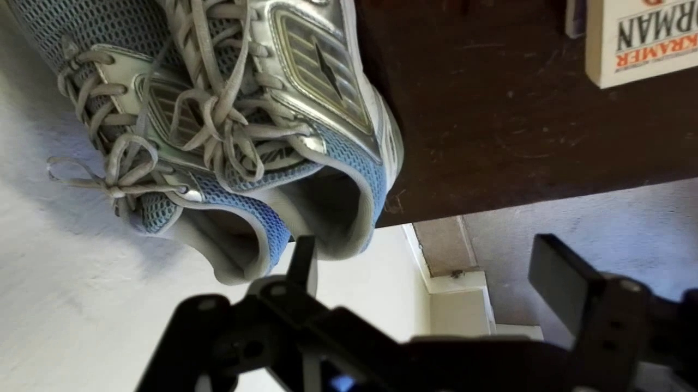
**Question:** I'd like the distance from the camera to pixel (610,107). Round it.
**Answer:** About 11 inches

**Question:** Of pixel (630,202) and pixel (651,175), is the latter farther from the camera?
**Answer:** Nope

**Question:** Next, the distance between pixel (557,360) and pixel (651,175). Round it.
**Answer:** About 12 inches

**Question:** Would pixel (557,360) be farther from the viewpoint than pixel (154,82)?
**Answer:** Nope

